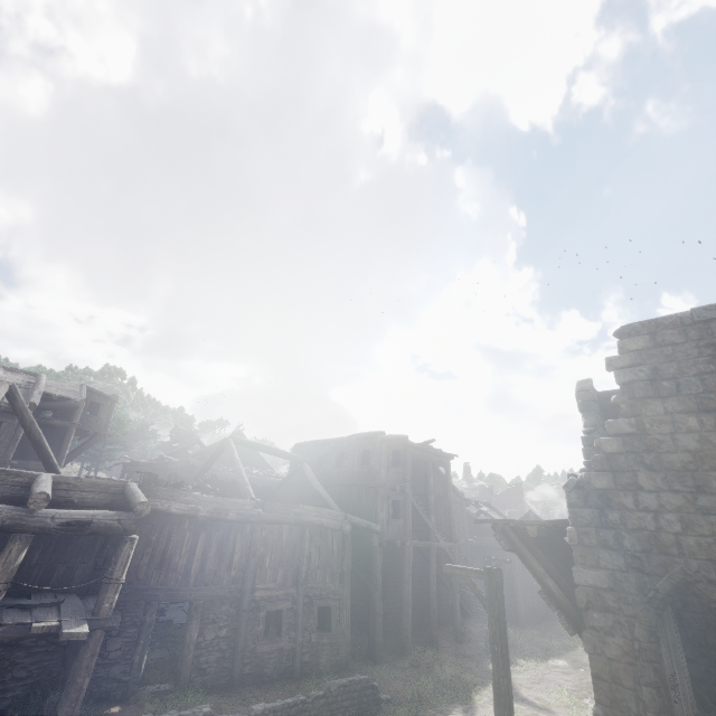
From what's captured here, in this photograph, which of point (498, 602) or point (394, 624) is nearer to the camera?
point (498, 602)

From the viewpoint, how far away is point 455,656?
720 inches

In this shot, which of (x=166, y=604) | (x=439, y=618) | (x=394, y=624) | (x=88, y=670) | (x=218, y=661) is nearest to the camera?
(x=88, y=670)

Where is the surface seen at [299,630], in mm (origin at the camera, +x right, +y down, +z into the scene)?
(-2294, 10641, 13984)

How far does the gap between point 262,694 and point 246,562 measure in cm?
386

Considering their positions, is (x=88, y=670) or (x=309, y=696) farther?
(x=309, y=696)

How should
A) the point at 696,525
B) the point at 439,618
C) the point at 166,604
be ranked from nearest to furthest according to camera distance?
the point at 696,525 → the point at 166,604 → the point at 439,618

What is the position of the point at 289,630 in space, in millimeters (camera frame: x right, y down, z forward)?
(-2658, 10522, 13828)

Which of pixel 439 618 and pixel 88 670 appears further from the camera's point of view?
pixel 439 618

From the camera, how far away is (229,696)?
444 inches

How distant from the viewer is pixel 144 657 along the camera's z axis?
10773mm

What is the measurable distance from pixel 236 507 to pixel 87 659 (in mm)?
5871

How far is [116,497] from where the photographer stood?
11391 mm

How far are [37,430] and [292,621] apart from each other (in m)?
13.0

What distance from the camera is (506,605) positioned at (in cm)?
2647

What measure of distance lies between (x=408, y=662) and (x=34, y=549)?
15.5 metres

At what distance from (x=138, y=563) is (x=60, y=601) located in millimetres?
2393

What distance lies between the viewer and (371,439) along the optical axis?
21.6 meters

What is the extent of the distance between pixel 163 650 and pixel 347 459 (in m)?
12.1

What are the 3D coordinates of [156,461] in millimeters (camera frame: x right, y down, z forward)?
(-18244, 9349, 32344)

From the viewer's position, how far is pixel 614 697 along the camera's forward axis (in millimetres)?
7238

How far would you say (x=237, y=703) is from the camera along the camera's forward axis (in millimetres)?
10906

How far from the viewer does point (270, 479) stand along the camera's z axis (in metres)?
32.7
